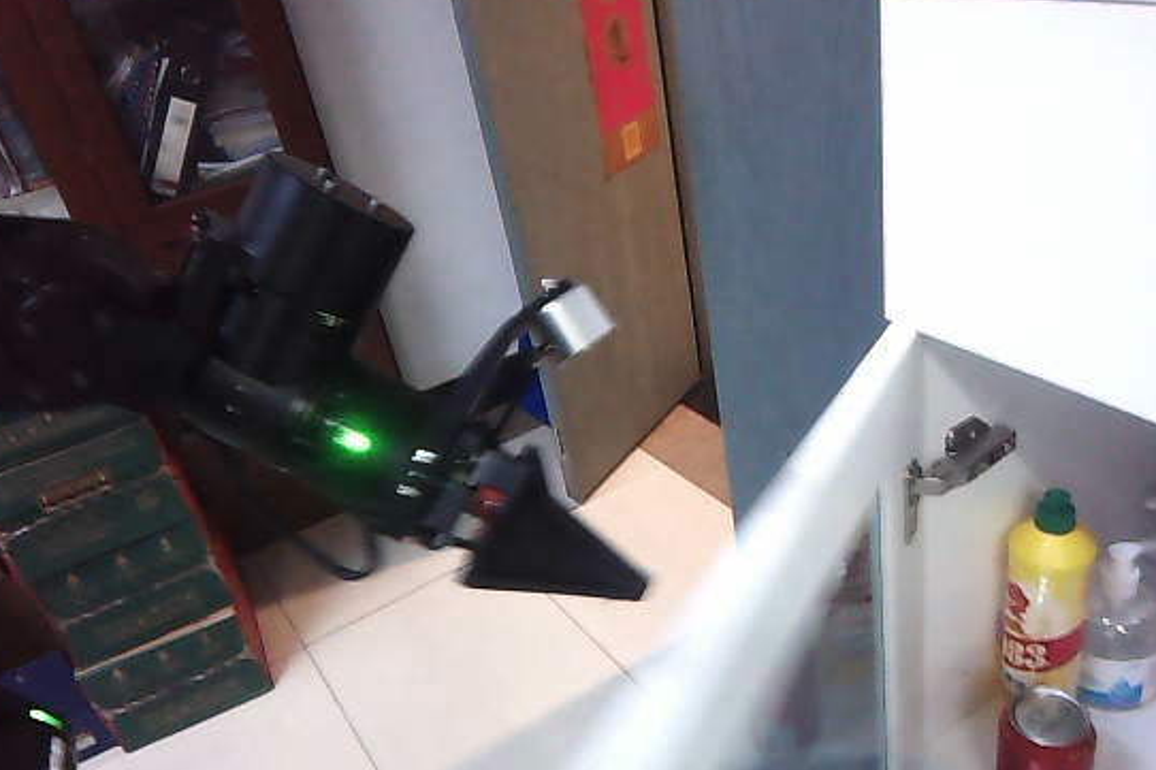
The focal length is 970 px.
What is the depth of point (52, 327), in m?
0.331
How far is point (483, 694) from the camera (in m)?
1.665
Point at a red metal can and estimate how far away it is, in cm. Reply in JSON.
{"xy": [1046, 751], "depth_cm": 68.5}
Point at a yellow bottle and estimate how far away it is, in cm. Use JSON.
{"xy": [1050, 549], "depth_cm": 71.6}
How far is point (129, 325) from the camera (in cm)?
34.7
